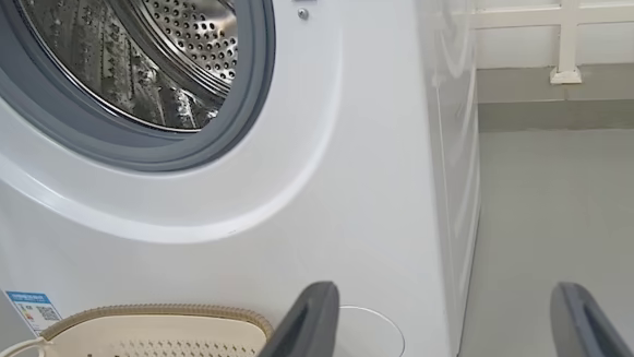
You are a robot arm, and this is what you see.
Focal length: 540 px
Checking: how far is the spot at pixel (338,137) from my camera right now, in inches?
The depth is 18.4 in.
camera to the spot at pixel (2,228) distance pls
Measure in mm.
It's about 674 mm away.
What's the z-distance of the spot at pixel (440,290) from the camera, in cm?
The camera is 51.8 cm from the spot at pixel (440,290).
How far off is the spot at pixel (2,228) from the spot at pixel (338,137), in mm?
approx 428 mm
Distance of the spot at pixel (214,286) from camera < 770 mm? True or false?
true
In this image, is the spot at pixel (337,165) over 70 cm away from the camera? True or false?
false
